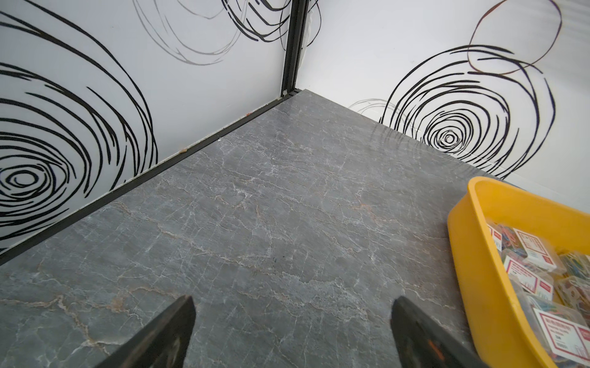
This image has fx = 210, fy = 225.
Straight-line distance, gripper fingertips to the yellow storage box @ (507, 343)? Roughly 21.0 cm.
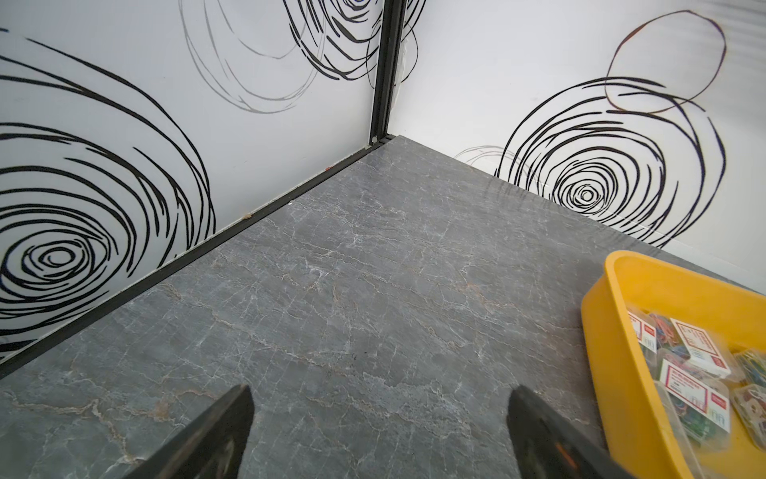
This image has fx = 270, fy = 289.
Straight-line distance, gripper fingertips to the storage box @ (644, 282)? Roughly 36.1 cm.
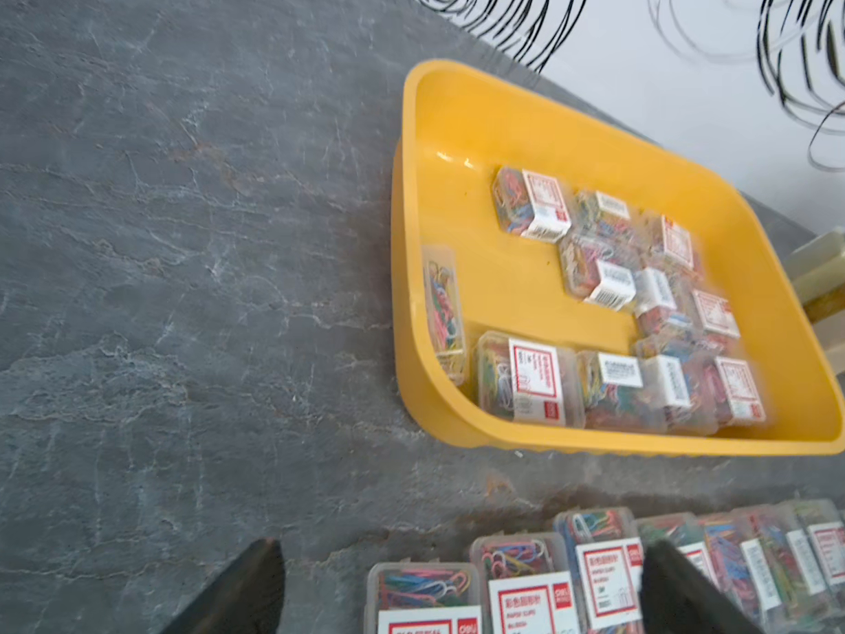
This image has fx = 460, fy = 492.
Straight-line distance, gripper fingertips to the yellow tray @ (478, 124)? Roughly 31.1 cm.
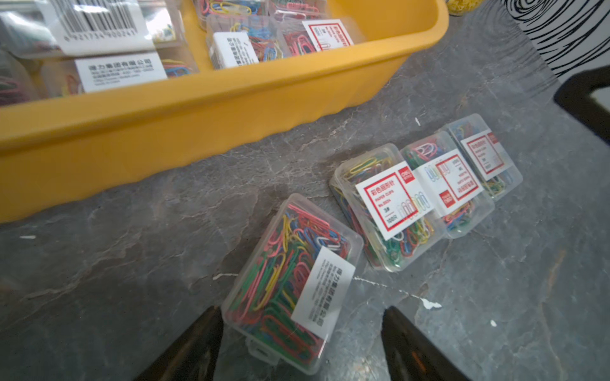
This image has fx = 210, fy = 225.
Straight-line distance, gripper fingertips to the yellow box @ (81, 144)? Roughly 9.9 cm.
